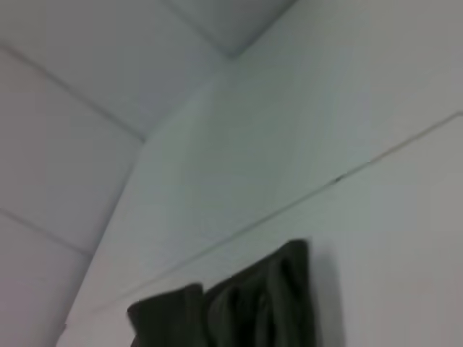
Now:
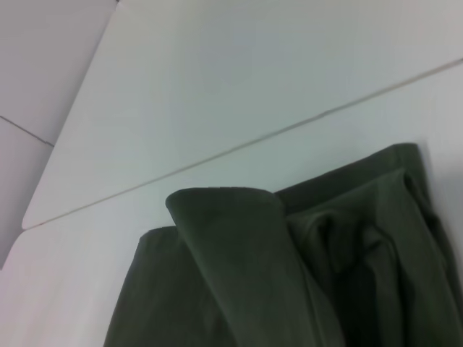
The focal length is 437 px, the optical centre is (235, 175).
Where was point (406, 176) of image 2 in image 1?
[285, 260]
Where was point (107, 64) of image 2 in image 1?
[136, 188]
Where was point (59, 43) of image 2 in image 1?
[101, 174]
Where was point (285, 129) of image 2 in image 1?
[240, 233]
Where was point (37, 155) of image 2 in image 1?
[80, 265]
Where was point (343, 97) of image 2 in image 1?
[274, 209]
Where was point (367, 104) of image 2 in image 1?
[285, 213]
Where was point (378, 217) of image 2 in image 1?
[267, 288]
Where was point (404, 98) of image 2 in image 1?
[303, 209]
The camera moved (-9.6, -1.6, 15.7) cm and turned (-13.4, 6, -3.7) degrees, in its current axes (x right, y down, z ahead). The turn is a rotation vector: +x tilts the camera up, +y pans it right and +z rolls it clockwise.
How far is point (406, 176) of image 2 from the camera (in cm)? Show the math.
In image 1: (285, 260)
Lens distortion: small
With the camera's turn undone = (285, 260) rotated by (13.4, -6, 3.7) degrees = (236, 158)
Parallax in x = 236 - 406 = -170 px
Pixels from centre = 236 - 235 = 1 px
Depth = (focal length * move right - pixels from centre * move ahead) / parallax = (437 * (-9.6) - 1 * 15.7) / (-170) = (-4195.2 - 15.7) / (-170) = -4210.9 / (-170) = 24.8 cm
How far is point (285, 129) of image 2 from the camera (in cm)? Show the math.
In image 1: (240, 233)
Lens distortion: small
With the camera's turn undone = (240, 233) rotated by (13.4, -6, 3.7) degrees = (194, 129)
Parallax in x = 194 - 285 = -91 px
Pixels from centre = 194 - 235 = -41 px
Depth = (focal length * move right - pixels from centre * move ahead) / parallax = (437 * (-9.6) - (-41) * 15.7) / (-91) = (-4195.2 - (-643.7)) / (-91) = -3551.5 / (-91) = 39.0 cm
